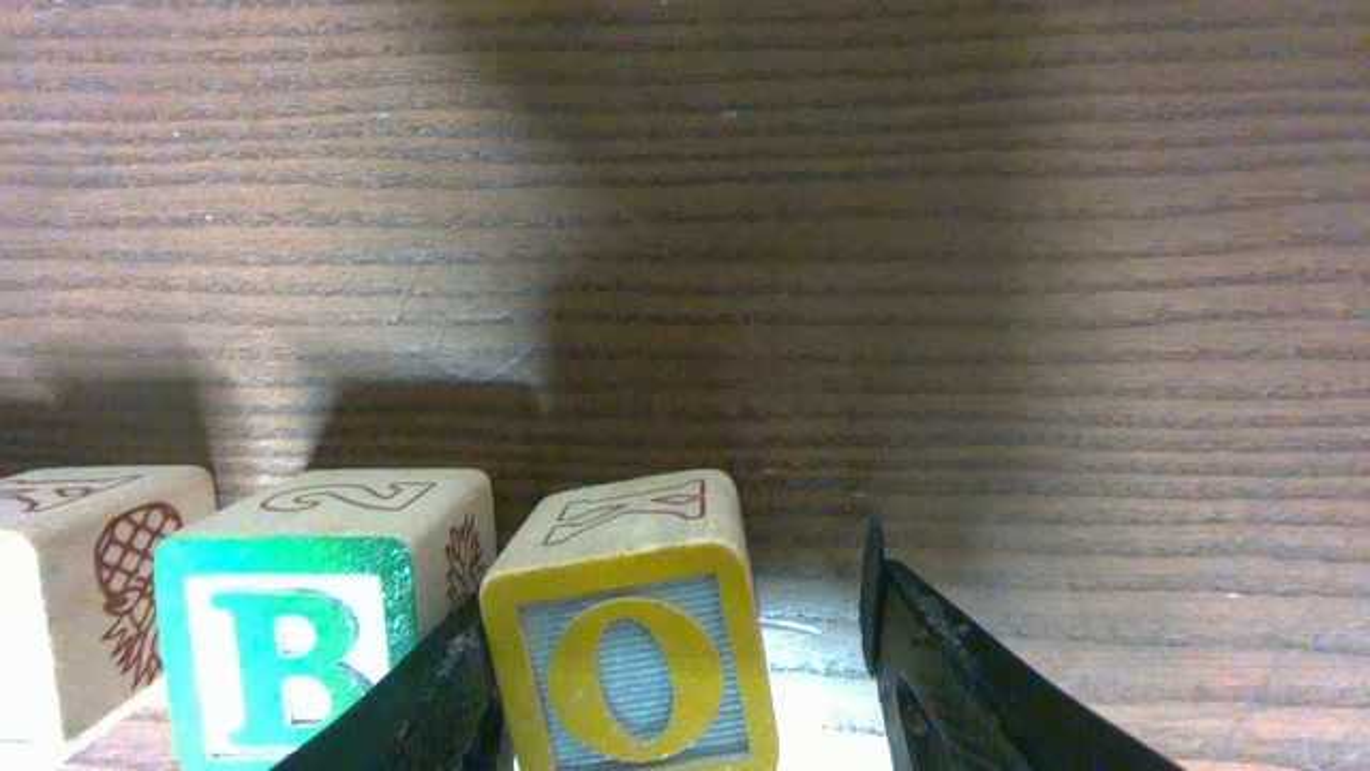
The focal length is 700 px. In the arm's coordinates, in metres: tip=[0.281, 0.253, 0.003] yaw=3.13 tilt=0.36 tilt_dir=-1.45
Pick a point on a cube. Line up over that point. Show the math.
Cube: pixel (615, 590)
Where the gripper would land: (677, 638)
Error right in the image: about -0.005 m
Error up in the image: about 0.015 m
Image right, in the arm's axes = (cos(yaw), sin(yaw)) = (cos(3.13), sin(3.13)) = (-1.000, 0.012)
Image up, in the arm's axes = (-sin(yaw), cos(yaw)) = (-0.012, -1.000)
Move = error right * image right + error up * image up = -0.005 * (-1.000, 0.012) + 0.015 * (-0.012, -1.000) = (0.005, -0.015) m
Target = tip + move = (0.281, 0.253) + (0.005, -0.015) = (0.286, 0.238) m
Length of the move = sqrt(0.005^2 + (-0.015)^2) = 0.016 m
Lined up before the move (within 0.02 m)? 0.016 < 0.02, so yes
